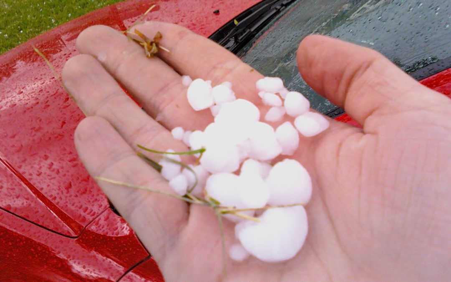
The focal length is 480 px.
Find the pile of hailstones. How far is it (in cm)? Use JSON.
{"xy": [252, 163], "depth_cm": 20.0}
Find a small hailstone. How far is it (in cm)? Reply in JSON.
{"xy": [274, 234], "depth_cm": 17.9}
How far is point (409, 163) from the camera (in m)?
0.172
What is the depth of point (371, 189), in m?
0.178
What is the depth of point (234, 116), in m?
0.210
